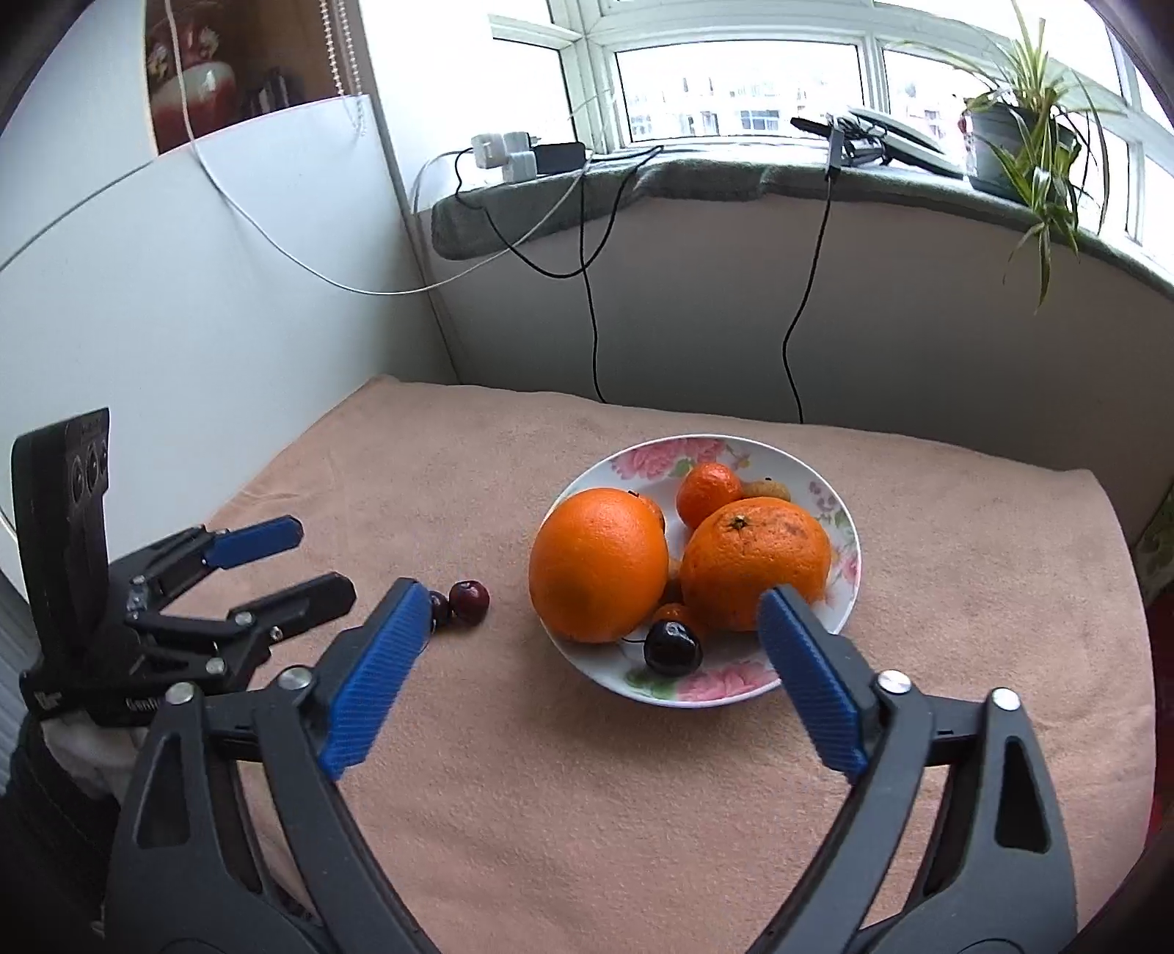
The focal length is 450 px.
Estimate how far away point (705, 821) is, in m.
0.144
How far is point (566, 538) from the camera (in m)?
0.187
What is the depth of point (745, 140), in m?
0.877
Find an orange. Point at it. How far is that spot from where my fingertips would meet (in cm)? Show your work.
Where the fingertips would meet: pixel (594, 588), depth ≈ 12.9 cm
Orange: pixel (601, 551), depth ≈ 18.0 cm
Ahead = object depth − fingertip depth = 18.0 − 12.9 = 5.1 cm
Right of the fingertips ≈ 0.3 cm
Down from the fingertips ≈ -0.1 cm
Total distance = √(ahead² + right² + down²) = √(5.1² + 0.3² + (-0.1)²) = 5.1 cm
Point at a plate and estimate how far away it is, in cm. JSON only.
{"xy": [735, 671], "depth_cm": 18.2}
